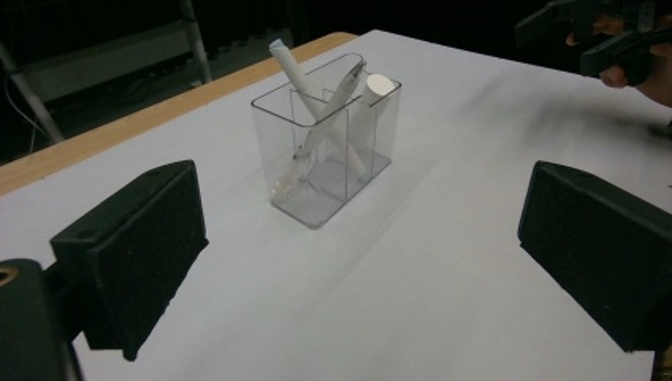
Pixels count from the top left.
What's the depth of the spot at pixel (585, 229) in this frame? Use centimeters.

7.3 cm

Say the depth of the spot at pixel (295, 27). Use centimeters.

155.0 cm

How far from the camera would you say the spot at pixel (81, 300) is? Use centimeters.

6.0 cm

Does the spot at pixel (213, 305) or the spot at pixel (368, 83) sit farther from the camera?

The spot at pixel (368, 83)

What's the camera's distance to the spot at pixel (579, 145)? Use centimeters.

38.0 cm

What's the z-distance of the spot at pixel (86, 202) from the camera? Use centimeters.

32.4 cm

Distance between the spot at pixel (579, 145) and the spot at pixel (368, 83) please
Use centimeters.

25.3 cm

